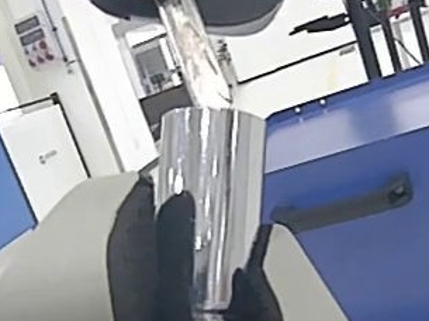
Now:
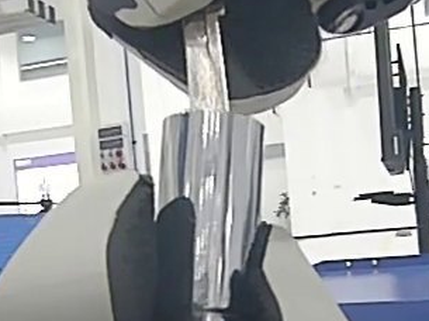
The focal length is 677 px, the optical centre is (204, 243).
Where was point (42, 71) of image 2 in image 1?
out of view
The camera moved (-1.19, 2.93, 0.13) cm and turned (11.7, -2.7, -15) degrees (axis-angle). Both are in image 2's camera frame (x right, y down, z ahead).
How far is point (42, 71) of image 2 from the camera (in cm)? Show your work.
Same point in image 1: out of view, so can't triangulate
Estimated depth ≈ 641.0 cm
